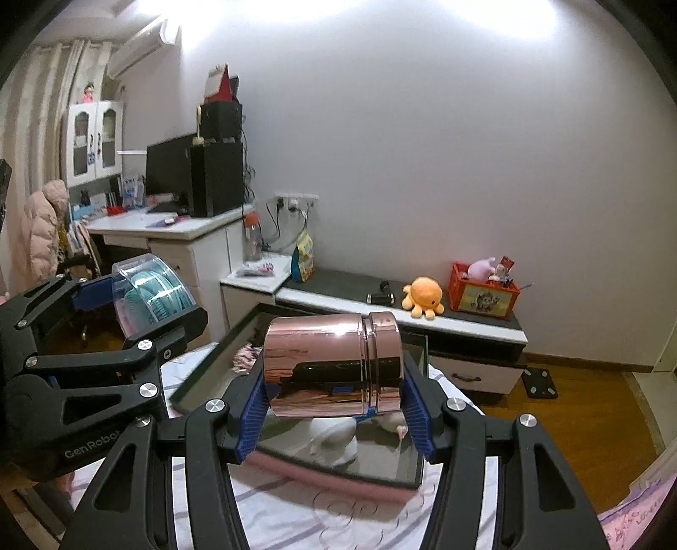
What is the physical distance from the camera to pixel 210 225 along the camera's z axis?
1022 millimetres

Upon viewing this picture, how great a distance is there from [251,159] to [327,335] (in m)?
1.41

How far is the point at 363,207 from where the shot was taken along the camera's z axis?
3.975 ft

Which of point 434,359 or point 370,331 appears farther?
point 434,359

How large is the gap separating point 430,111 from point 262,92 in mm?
847

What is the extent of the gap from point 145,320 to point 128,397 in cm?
7.3

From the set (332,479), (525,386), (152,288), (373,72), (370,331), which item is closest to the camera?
(370,331)

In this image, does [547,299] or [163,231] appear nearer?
[163,231]

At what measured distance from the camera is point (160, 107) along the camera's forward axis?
117.9 centimetres

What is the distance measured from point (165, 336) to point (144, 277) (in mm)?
46

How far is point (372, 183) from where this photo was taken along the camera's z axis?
1.15 meters

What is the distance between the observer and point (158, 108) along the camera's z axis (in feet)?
3.90

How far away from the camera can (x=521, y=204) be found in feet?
3.20

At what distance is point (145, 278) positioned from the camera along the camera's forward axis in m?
0.12

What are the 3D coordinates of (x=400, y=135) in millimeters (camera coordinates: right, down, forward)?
(306, -700, 1007)

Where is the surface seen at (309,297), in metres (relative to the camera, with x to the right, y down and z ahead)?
(-0.105, 0.032, 1.140)

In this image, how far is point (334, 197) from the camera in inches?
48.30

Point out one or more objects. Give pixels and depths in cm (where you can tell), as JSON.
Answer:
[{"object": "black monitor", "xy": [167, 169], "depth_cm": 119.6}, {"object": "rose-gold metal canister", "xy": [332, 366], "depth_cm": 9.1}, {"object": "air conditioner", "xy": [140, 47]}, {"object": "plain white wall", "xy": [423, 169], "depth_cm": 105.4}, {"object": "low cabinet", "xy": [466, 330], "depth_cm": 96.4}, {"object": "white desk", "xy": [169, 237], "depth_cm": 92.8}]
